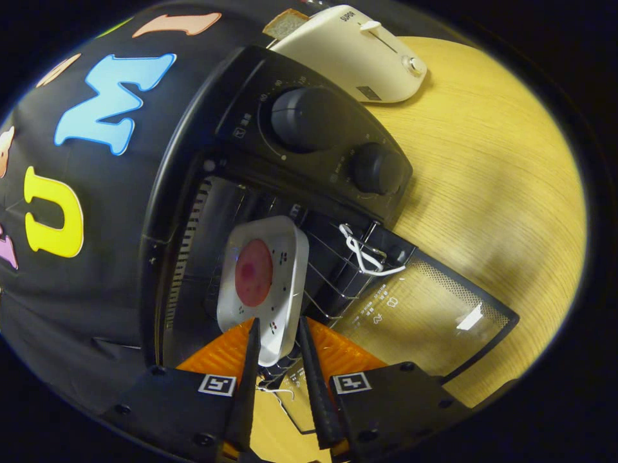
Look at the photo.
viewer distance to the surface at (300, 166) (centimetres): 9.8
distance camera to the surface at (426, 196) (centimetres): 17.0
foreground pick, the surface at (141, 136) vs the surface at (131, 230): surface at (141, 136)
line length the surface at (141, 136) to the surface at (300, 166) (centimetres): 53.0
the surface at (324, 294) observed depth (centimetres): 16.4
